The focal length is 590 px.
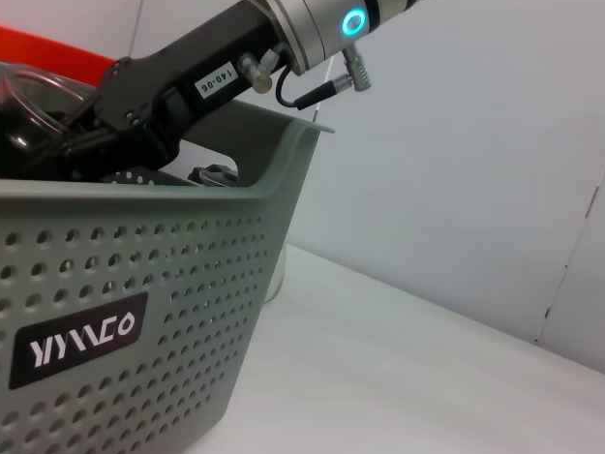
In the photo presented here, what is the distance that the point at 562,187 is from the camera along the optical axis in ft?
2.56

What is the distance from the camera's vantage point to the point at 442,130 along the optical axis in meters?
0.83

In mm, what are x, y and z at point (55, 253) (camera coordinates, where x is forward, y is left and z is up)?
(179, 75, -8)

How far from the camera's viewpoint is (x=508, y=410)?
517 millimetres

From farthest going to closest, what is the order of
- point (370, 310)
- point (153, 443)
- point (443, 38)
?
point (443, 38) → point (370, 310) → point (153, 443)

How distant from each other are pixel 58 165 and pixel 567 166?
0.67 metres

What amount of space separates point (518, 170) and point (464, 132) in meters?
0.09

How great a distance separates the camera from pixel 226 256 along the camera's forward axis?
0.27 meters

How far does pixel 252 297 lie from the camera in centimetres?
32.0

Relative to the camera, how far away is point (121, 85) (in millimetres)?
302

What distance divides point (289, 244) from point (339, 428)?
0.52m

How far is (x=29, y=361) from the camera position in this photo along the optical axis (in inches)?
7.24

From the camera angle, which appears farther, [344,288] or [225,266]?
[344,288]

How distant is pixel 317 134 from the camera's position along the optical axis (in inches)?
12.48

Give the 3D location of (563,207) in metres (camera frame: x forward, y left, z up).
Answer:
(0.783, -0.343, 0.025)

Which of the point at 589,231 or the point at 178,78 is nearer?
the point at 178,78

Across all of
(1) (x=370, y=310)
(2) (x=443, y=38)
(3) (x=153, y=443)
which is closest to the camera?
(3) (x=153, y=443)

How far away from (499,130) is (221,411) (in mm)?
605

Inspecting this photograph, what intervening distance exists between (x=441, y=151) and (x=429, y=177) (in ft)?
0.13

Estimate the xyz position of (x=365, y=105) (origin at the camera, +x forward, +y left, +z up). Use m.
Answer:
(0.861, -0.092, 0.177)

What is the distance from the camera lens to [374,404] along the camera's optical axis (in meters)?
0.45

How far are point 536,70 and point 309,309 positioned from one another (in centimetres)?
44.6

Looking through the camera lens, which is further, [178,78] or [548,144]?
[548,144]
